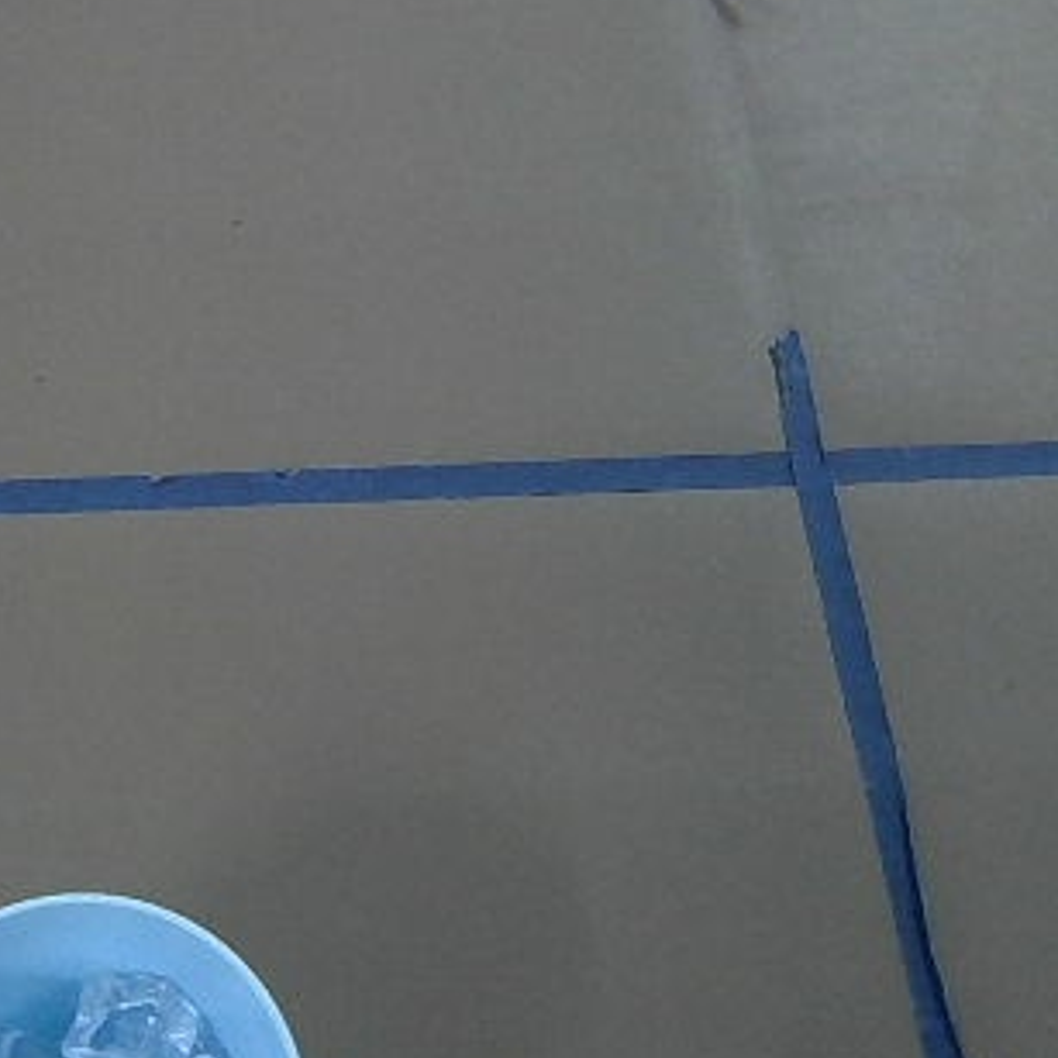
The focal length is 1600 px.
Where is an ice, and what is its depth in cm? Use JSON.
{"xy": [132, 1045], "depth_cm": 30.4}
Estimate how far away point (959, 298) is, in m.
0.432
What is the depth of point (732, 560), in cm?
39.5
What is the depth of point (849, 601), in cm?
39.1
